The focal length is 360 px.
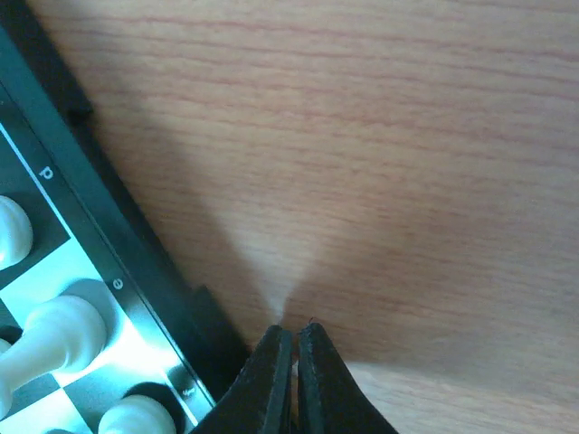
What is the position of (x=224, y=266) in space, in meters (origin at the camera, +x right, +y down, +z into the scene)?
(-0.018, 0.014, 0.097)

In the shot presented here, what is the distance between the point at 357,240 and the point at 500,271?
3.3cm

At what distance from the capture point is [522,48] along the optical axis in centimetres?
7.2

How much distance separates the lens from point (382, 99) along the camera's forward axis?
80 mm

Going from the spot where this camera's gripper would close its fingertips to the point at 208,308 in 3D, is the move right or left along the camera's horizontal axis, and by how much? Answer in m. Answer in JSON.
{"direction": "left", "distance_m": 0.024}

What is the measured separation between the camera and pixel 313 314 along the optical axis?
0.309ft

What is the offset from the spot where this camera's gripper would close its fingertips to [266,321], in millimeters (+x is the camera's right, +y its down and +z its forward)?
(-8, -5, 2)

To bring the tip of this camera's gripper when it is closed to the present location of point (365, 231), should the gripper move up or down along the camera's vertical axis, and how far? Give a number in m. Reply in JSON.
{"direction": "up", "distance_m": 0.030}

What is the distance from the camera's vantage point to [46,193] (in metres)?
0.083

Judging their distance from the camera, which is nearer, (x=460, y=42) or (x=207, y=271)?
(x=460, y=42)

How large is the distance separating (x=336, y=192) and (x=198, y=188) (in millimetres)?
37

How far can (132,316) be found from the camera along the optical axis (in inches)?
3.32

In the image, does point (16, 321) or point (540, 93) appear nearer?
point (540, 93)

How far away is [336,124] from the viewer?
84 mm

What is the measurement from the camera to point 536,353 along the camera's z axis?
0.083m

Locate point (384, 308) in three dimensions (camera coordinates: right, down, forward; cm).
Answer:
(2.4, 2.3, 9.0)

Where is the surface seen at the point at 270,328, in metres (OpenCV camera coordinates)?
(-0.005, 0.027, 0.086)

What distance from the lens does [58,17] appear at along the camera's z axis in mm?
94

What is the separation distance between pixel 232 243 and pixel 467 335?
0.064 metres

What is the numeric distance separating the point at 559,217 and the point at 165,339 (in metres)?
0.093

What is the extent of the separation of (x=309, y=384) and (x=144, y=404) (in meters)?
0.046

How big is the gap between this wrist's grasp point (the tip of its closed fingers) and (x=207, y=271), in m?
0.030

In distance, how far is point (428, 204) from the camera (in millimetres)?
82

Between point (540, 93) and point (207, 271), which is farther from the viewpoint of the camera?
point (207, 271)

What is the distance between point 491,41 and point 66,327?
0.113 meters
